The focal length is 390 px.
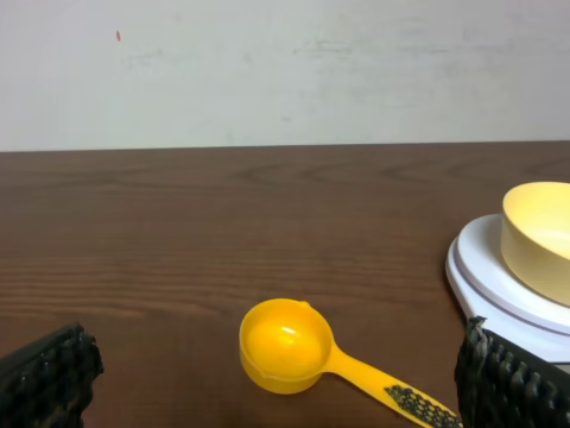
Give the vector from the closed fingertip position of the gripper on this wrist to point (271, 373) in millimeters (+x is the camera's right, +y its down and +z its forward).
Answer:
(-7, 69, 153)

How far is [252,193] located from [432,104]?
0.316 m

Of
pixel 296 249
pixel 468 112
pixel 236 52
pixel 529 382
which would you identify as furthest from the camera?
pixel 468 112

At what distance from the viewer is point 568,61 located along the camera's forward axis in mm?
560

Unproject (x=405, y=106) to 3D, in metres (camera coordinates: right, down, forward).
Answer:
(0.183, -0.163, 0.587)

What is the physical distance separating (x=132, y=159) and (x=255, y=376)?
42.8cm

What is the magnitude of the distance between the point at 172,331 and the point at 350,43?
0.443m

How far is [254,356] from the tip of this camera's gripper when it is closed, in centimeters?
18.7

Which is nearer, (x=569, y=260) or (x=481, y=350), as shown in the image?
(x=481, y=350)

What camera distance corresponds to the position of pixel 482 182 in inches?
20.09

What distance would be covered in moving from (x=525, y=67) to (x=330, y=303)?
1.595 ft

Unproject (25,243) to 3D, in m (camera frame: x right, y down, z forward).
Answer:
(-0.275, 0.031, 0.402)

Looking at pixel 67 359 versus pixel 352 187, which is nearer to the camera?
pixel 67 359

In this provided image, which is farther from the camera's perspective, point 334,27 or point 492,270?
point 334,27

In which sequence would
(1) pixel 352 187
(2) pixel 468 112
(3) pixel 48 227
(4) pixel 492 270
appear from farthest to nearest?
1. (2) pixel 468 112
2. (1) pixel 352 187
3. (3) pixel 48 227
4. (4) pixel 492 270

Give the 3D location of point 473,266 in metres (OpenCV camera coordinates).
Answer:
(0.153, 0.043, 0.314)

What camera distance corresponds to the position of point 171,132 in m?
0.597

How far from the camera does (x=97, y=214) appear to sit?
0.448 m

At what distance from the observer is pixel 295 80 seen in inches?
22.10

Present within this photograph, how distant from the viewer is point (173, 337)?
0.299m

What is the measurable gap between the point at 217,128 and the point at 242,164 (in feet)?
0.276

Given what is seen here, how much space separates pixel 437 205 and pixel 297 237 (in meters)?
0.180

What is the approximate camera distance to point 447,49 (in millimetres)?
546

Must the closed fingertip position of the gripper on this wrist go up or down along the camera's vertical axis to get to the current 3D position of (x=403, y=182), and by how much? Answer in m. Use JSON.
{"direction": "up", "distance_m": 0.075}

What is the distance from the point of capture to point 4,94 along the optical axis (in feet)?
1.831

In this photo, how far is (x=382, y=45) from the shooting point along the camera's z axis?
1.774 feet

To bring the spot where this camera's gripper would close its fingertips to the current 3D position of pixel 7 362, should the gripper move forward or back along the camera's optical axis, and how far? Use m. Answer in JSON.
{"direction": "back", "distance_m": 0.024}
